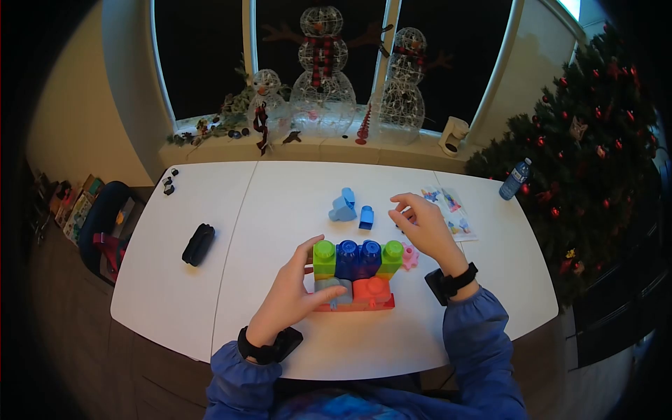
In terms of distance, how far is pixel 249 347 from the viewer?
0.237 metres

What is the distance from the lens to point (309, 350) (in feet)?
1.163

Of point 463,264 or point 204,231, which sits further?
point 204,231

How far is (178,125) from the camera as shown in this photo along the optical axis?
127.0 cm

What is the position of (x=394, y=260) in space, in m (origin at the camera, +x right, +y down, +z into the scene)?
(0.068, 0.067, 0.298)

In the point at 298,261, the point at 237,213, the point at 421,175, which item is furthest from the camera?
the point at 421,175

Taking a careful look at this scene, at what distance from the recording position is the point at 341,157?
4.381ft

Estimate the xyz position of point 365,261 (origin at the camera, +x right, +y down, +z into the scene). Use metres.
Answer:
(0.027, 0.067, 0.302)

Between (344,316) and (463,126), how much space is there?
144.9 centimetres

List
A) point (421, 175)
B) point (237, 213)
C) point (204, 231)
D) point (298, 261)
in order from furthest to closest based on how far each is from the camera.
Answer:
point (421, 175)
point (237, 213)
point (204, 231)
point (298, 261)

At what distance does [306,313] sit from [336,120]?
48.72 inches

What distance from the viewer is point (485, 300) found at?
0.272 m

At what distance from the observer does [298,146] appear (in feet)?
4.239

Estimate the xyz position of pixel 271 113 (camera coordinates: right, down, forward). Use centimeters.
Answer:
(-47.3, -64.2, 120.8)

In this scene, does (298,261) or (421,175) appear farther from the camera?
(421,175)

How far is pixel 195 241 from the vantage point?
1.375 ft

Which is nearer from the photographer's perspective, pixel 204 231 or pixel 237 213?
pixel 204 231

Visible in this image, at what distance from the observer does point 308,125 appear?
129.0 centimetres

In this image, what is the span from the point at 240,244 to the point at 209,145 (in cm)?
109.6

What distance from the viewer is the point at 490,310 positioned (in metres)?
0.259

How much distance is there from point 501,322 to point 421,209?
23.7 centimetres

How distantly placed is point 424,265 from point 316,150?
3.421 ft

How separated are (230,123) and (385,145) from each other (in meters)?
1.138
